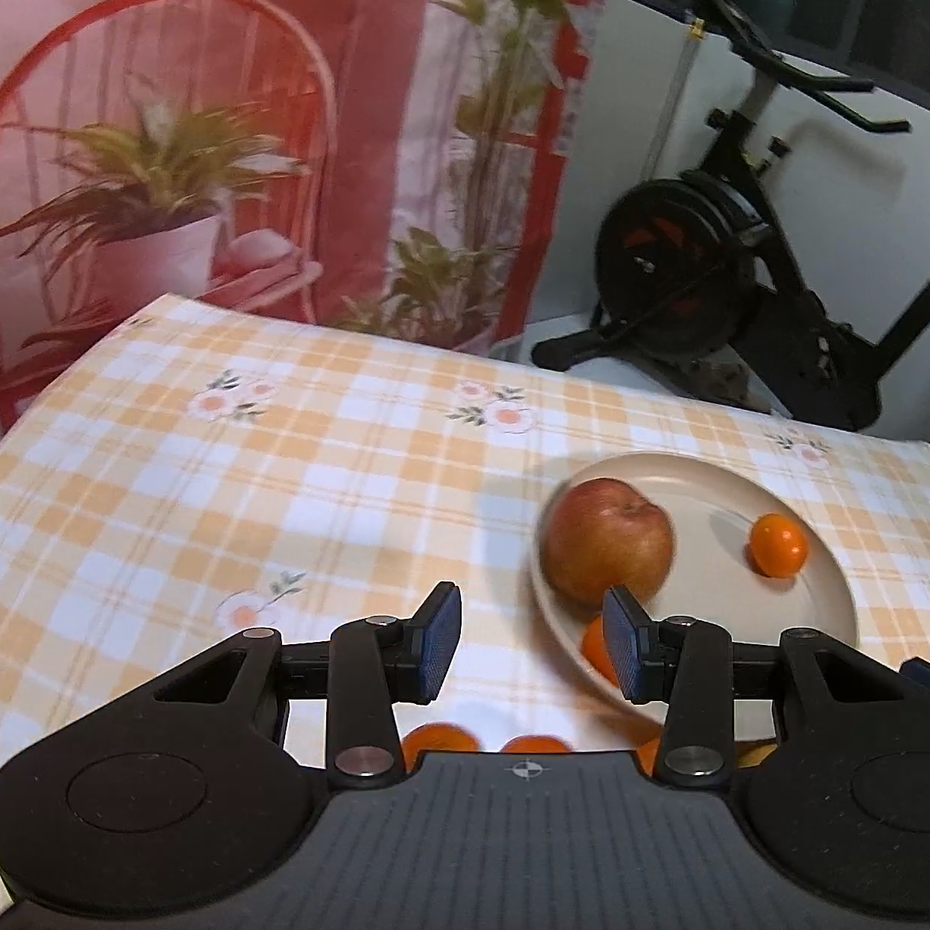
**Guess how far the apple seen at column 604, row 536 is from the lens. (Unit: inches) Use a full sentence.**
From where the picture was taken, the apple seen at column 604, row 536 is about 10 inches away.

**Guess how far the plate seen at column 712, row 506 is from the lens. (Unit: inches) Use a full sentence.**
From where the picture was taken, the plate seen at column 712, row 506 is about 14 inches away.

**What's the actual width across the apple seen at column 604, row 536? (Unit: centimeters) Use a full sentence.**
In reality, the apple seen at column 604, row 536 is 6 centimeters wide.

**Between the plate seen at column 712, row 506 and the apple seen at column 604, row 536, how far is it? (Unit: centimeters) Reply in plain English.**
Straight-line distance, the apple seen at column 604, row 536 to the plate seen at column 712, row 506: 14 centimeters.

